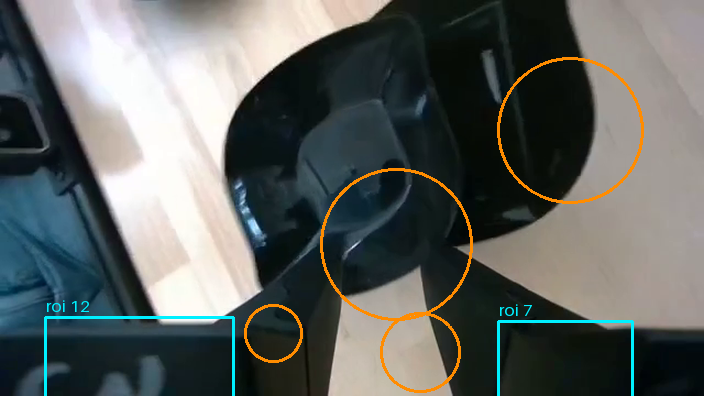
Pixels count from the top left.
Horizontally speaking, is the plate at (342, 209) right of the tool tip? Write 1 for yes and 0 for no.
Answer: 0
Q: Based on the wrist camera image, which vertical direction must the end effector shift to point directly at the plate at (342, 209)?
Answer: up
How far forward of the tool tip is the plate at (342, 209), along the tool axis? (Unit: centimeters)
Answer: around 1.4 centimetres
